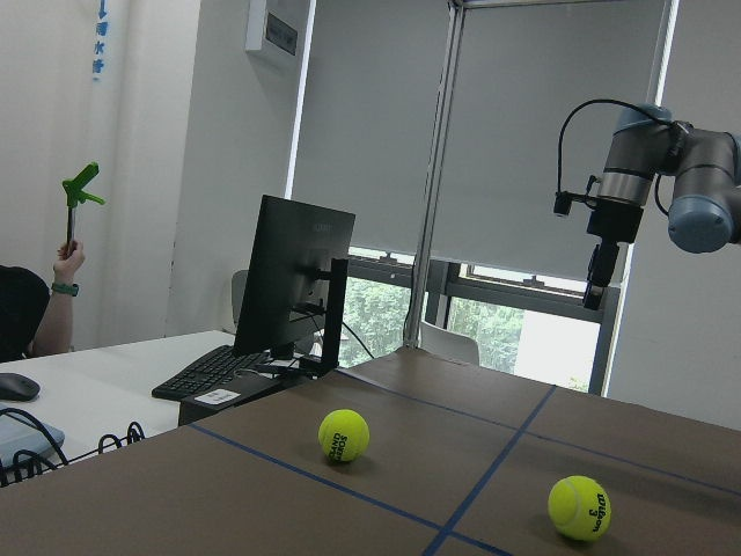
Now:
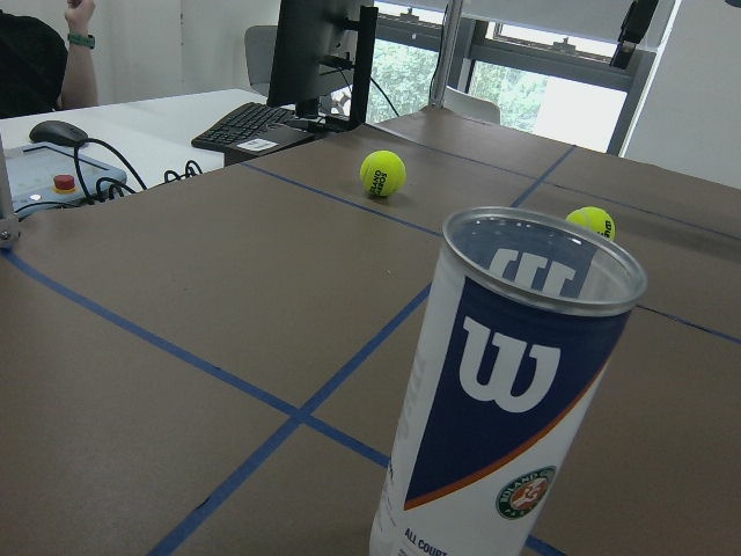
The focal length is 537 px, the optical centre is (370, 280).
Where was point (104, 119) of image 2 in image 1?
[68, 369]
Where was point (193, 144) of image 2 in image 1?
[154, 394]
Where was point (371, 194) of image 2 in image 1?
[330, 459]
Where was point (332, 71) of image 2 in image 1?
[303, 317]
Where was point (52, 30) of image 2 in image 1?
[39, 279]
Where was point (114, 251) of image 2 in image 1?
out of view
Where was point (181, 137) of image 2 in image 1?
[143, 386]
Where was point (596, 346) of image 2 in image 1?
out of view
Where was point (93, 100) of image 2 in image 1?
[67, 345]
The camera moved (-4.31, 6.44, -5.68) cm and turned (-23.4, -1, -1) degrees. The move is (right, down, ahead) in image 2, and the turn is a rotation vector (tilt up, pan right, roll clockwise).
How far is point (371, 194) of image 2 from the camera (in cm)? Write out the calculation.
Same point in image 1: (330, 459)
Lens distortion: small
Corrected for the turn = (330, 459) rotated by (23.4, 1, 1) degrees = (340, 233)
Disparity in y = 233 - 194 = 39 px
Pixels from centre = 233 - 280 = -47 px
Depth = (focal length × move down - pixels from centre × move ahead) / disparity = (537 × 6.44 - (-47) × (-5.68)) / 39 = (3458.28 - 266.96) / 39 = 3191.32 / 39 = 81.8 cm
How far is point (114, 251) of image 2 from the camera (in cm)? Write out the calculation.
Same point in image 1: out of view, so can't triangulate
Depth ≈ 56.1 cm
